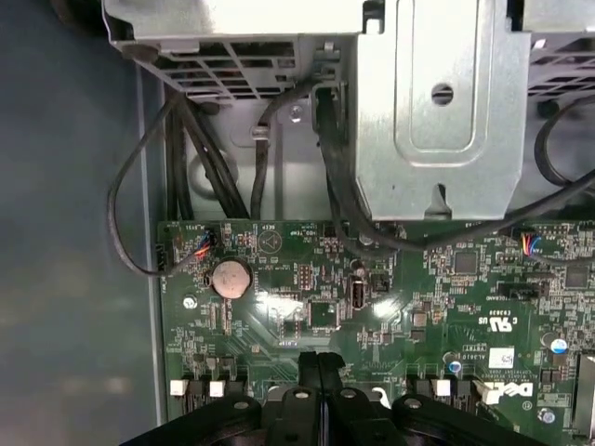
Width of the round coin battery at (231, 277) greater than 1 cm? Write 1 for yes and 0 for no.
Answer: 1
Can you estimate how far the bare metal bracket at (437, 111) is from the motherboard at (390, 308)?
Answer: I get 12.0 cm.
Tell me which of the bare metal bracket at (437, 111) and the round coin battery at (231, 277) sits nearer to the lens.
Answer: The bare metal bracket is nearer the lens.
